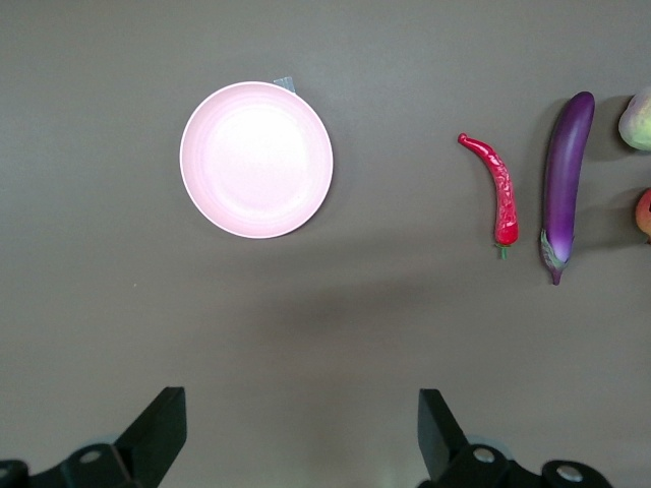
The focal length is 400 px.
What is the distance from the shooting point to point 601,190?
53.3cm

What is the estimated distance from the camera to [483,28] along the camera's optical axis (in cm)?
49.1

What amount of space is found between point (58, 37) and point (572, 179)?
0.679m

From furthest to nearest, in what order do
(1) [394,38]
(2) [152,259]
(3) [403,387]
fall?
(3) [403,387] → (2) [152,259] → (1) [394,38]

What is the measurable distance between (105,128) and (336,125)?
0.308 meters

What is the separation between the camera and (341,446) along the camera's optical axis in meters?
0.620

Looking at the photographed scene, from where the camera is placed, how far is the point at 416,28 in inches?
19.36

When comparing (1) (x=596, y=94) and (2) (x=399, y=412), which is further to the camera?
(2) (x=399, y=412)

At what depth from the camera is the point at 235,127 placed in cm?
50.9

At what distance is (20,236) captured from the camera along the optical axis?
555 mm

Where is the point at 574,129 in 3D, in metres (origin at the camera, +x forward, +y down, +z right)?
(0.484, -0.147, 0.304)

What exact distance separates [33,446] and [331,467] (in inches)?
18.90

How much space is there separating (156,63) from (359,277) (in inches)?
15.37

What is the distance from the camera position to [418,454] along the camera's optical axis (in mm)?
621

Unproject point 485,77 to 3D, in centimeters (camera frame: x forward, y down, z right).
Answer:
(50.3, -22.0, 20.2)

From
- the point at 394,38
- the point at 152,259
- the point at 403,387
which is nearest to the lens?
the point at 394,38

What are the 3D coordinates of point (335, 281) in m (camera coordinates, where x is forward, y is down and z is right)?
(0.563, 0.047, 0.009)

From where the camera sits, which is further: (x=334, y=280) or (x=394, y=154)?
(x=334, y=280)

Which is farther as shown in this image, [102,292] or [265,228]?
[102,292]

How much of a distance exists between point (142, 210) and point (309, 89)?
0.282 metres

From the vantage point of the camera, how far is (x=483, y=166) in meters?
0.527

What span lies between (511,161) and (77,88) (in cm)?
58.1

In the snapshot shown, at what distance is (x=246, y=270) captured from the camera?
22.13 inches
